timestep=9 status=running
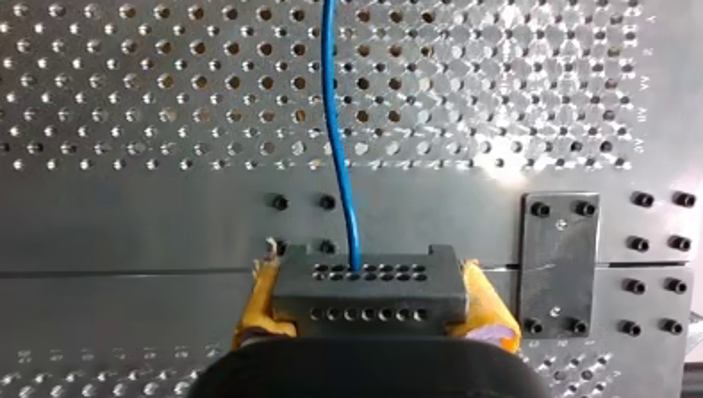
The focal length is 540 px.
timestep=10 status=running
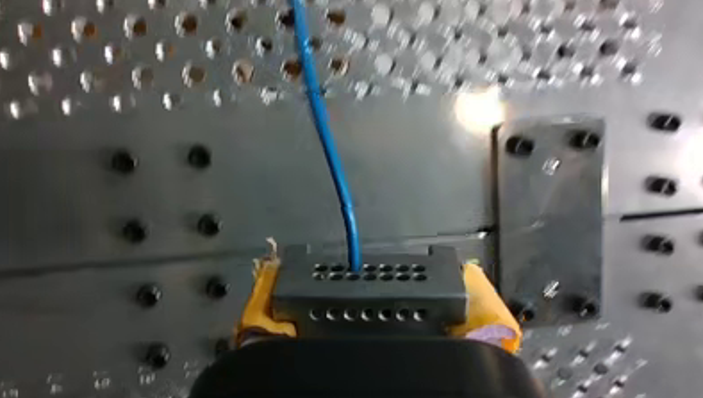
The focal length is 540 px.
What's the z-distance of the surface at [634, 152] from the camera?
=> 25.0 centimeters
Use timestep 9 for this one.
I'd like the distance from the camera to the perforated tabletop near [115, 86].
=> 33.0 centimeters
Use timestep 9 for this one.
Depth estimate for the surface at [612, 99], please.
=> 34.7 centimeters
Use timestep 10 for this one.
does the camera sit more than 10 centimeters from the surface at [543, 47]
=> Yes
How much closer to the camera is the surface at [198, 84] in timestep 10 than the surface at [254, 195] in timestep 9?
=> 12.0 centimeters
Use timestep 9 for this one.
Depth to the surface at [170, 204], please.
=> 34.2 centimeters
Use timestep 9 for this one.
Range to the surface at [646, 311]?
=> 37.2 centimeters
